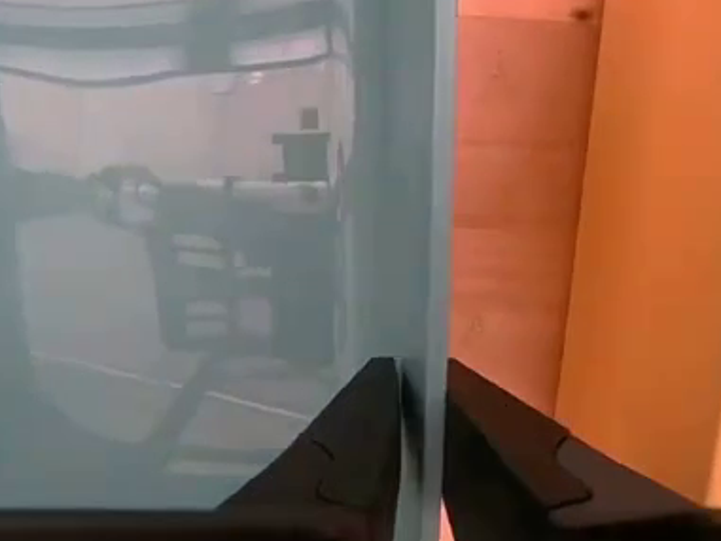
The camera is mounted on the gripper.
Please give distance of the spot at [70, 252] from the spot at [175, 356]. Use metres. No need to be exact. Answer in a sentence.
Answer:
The spot at [70, 252] and the spot at [175, 356] sit about 0.03 meters from each other.
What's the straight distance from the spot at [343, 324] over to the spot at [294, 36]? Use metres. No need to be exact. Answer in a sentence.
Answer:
The real-world distance between the spot at [343, 324] and the spot at [294, 36] is approximately 0.06 meters.
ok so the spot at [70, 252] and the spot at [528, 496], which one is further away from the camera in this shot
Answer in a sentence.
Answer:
For the spot at [70, 252] versus the spot at [528, 496], the deeper object is the spot at [70, 252].
